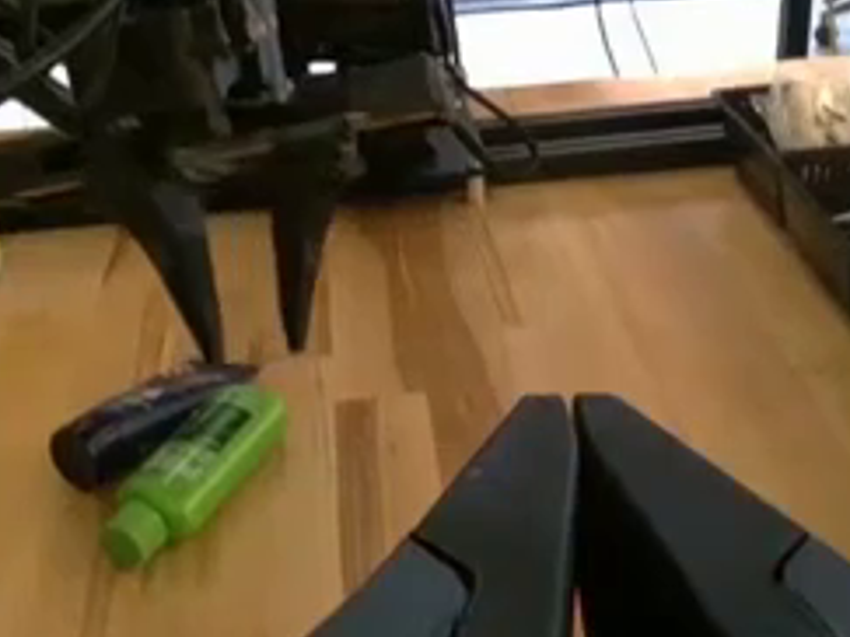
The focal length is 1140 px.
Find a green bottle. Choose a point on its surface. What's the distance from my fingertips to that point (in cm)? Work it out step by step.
Where the fingertips would meet: at (588, 431), depth ≈ 10.9 cm
Green bottle: at (225, 442), depth ≈ 48.3 cm
Ahead = object depth − fingertip depth = 48.3 − 10.9 = 37.4 cm
Right of the fingertips ≈ -11.8 cm
Down from the fingertips ≈ 6.9 cm
Total distance = √(ahead² + right² + down²) = √(37.4² + (-11.8)² + 6.9²) = 39.8 cm
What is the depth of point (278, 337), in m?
0.60
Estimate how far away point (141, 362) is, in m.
0.58
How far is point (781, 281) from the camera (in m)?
0.63
